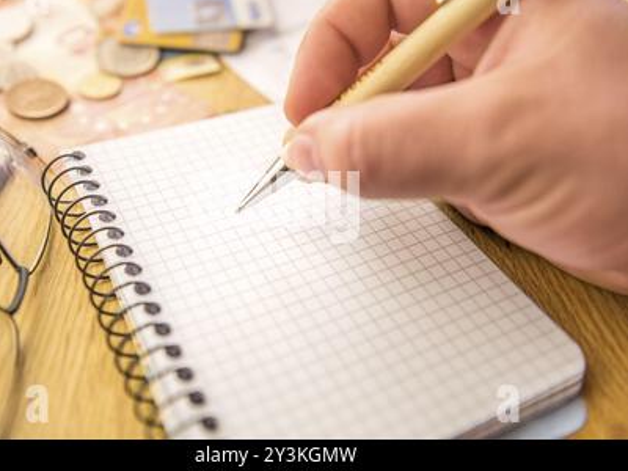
Question: distance from camera to the gold coin near (x=36, y=99), in inches? Tell me briefly.
Answer: Estimated at 15.3in.

Question: distance from camera to the metal spiral binding, in inches? Tell me briefly.
Answer: Estimated at 12.6in.

Question: distance from camera to the credit card near (x=168, y=40), in inches? Tell me briefly.
Answer: Estimated at 16.4in.

Question: distance from camera to the spot at (x=471, y=107), in inches? Tell me briefly.
Answer: Estimated at 11.0in.

